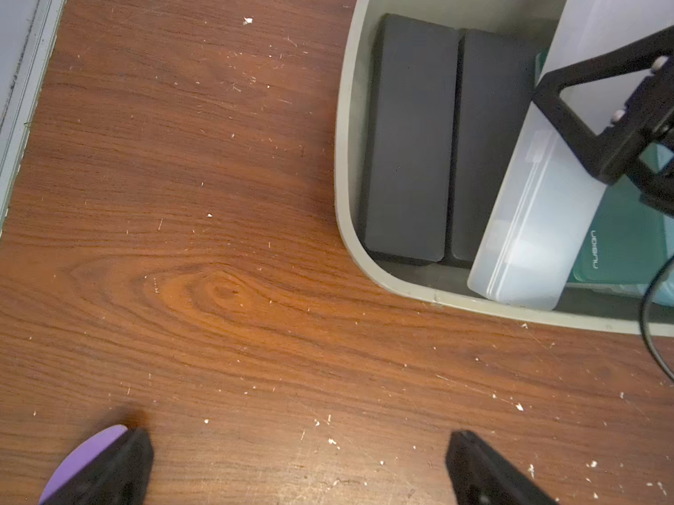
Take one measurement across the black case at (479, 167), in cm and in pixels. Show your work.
Physical span ≈ 19.9 cm
Endpoints: (464, 266), (501, 34)
Span in pixels = sqrt((501 - 464)^2 + (266 - 34)^2) = 235 px
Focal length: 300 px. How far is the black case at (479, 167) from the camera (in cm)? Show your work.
Distance = focal length * physical span / span in pixels = 300 * 19.9 / 235 = 25.4 cm
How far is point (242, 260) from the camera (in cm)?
26.4
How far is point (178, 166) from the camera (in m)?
0.27
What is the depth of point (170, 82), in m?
0.28
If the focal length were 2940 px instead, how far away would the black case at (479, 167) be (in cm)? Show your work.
Distance = focal length * physical span / span in pixels = 2940 * 19.9 / 235 = 249.0 cm
